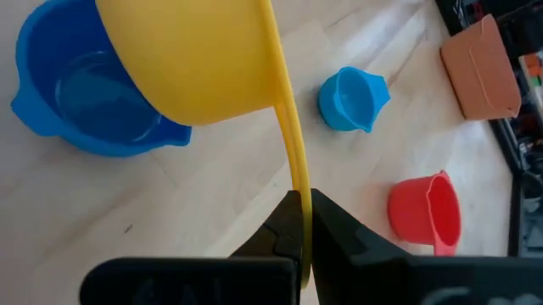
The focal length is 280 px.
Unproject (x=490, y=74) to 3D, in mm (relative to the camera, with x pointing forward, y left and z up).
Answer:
(582, -463, 169)

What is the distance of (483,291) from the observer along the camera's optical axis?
36 millimetres

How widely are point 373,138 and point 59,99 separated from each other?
31.4 cm

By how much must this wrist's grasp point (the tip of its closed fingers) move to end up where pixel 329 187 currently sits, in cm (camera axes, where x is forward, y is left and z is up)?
(16.4, -4.4, -1.6)

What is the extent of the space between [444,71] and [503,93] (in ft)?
0.43

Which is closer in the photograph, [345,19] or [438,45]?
[345,19]

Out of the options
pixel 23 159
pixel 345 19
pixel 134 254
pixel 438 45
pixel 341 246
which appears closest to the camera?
pixel 341 246

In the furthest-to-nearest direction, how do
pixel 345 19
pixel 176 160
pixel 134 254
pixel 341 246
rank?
pixel 345 19
pixel 176 160
pixel 134 254
pixel 341 246

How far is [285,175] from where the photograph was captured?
233 mm

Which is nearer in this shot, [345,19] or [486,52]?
[345,19]

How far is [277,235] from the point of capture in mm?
68

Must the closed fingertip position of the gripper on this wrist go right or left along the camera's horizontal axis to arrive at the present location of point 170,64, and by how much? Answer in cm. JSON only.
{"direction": "left", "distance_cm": 3.9}

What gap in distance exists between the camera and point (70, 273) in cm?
12.8

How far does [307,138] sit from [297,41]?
0.307 ft

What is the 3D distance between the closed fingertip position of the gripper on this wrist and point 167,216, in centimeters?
9.3

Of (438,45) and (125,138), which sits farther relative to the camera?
(438,45)

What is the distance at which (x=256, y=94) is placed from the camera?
84 millimetres

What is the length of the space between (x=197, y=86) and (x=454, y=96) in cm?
68.8

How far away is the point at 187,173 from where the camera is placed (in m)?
0.17

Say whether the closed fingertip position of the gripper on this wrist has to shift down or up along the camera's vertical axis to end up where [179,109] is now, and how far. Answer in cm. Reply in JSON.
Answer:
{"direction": "up", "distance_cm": 3.2}

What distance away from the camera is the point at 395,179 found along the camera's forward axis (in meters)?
0.38

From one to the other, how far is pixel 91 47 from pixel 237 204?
0.13 metres

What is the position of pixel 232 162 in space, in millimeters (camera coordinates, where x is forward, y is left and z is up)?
(198, 30, -7)

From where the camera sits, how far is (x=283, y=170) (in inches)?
9.14

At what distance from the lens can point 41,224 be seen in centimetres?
12.3

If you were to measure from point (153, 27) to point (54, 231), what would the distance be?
0.372 feet

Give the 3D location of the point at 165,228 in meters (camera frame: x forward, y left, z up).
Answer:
(0.161, 0.064, -0.044)
